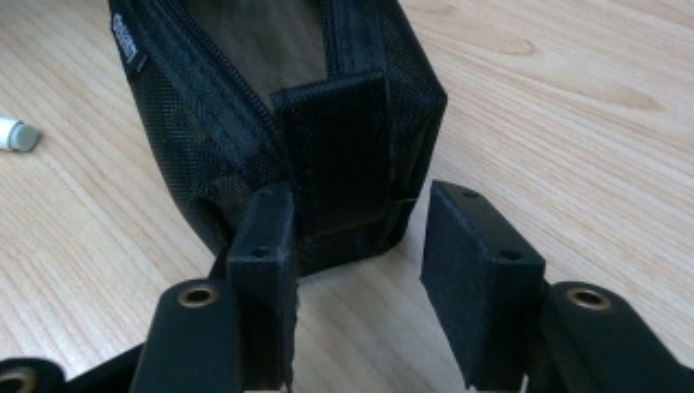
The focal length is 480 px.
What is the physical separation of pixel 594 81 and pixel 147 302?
0.184 meters

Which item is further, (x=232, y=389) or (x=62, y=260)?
(x=62, y=260)

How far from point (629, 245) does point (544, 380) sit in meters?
0.100

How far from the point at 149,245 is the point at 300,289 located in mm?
54

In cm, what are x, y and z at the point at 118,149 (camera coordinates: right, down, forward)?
(-8.9, -1.8, 17.9)

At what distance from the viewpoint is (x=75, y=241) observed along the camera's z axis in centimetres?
15.7

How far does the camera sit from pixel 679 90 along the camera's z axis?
18.8cm

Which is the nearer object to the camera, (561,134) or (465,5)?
(561,134)

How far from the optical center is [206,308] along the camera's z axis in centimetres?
6.6

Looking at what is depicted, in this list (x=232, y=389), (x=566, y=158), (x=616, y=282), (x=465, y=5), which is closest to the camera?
(x=232, y=389)

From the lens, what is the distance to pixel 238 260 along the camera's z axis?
7.1cm

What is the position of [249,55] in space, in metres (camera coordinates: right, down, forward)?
(-0.041, -0.059, 0.196)

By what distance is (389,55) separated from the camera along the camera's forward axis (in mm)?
102

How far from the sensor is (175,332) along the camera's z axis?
61mm

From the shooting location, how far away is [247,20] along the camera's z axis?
0.209 metres

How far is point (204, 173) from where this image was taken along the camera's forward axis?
11.9 centimetres

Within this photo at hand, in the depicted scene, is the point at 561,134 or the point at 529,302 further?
the point at 561,134

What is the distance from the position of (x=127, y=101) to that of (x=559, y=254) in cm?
17.4

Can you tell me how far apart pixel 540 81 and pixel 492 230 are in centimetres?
13.2

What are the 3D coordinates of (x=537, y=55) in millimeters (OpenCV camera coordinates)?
(79, -58, 202)

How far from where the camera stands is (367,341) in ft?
0.448

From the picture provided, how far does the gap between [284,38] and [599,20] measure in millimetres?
136

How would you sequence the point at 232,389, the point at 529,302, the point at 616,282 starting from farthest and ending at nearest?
the point at 616,282 → the point at 529,302 → the point at 232,389
